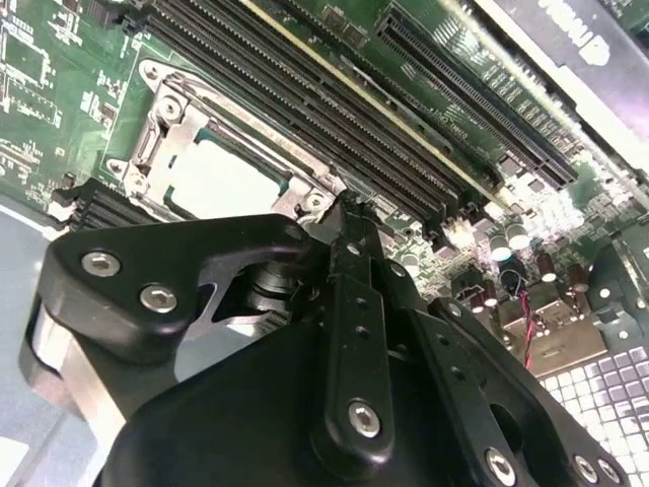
**Question:** Compare the point at column 635, row 226 with the point at column 357, row 18: which one is closer to the camera?
**Answer:** the point at column 357, row 18

**Question:** If I drew a straight line from the point at column 251, row 86 to the point at column 272, row 164, how long would it be? (in centimeters) A rough figure will do.
**Answer:** 3 centimeters

**Question:** Depth estimate for the point at column 308, row 167, please. (in centimeters) A rough figure will do.
**Answer:** 17 centimeters

**Question:** Need to know if the point at column 182, row 334 is further from the camera than the point at column 272, row 164. (Y/N)
**Answer:** N

**Question:** How far away does the point at column 313, row 422 sit from the point where this was shot? (in centimeters) A rough figure will do.
**Answer:** 6 centimeters

